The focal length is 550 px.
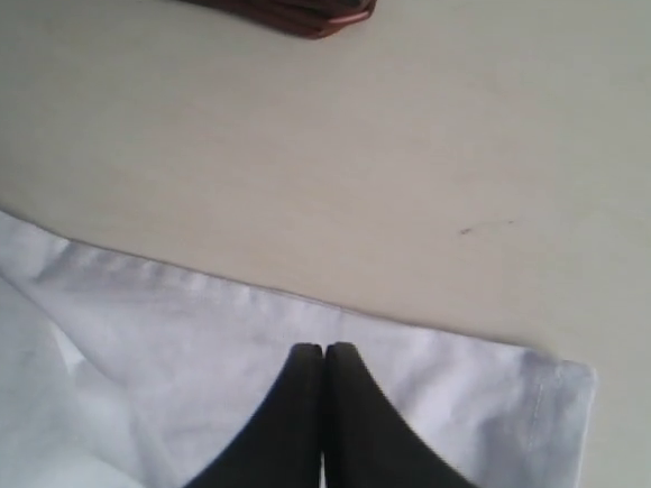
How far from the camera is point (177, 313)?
0.790 feet

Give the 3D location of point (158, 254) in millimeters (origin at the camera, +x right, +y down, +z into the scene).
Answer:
(-74, 4, 244)

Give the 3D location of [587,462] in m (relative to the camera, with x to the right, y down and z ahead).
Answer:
(0.106, 0.089, 0.230)

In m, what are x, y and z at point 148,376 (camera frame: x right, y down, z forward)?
(-0.075, 0.056, 0.237)

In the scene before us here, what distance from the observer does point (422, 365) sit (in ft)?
0.775

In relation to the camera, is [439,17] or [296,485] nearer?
[296,485]

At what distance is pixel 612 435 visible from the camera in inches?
9.10

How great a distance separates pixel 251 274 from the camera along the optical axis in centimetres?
24.3

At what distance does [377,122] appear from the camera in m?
0.252

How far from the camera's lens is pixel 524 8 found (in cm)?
25.9

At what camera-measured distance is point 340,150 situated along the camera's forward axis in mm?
250

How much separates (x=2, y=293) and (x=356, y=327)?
0.507 feet

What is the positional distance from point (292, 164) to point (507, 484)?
0.161 m

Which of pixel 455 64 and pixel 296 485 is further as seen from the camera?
pixel 455 64

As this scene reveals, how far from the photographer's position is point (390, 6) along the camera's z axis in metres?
0.259

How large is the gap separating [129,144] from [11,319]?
9.1 centimetres

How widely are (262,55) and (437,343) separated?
0.153 m

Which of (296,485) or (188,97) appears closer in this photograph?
(296,485)

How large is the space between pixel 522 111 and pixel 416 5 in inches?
2.77

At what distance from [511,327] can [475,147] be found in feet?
0.264

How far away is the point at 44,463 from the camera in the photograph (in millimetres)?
233
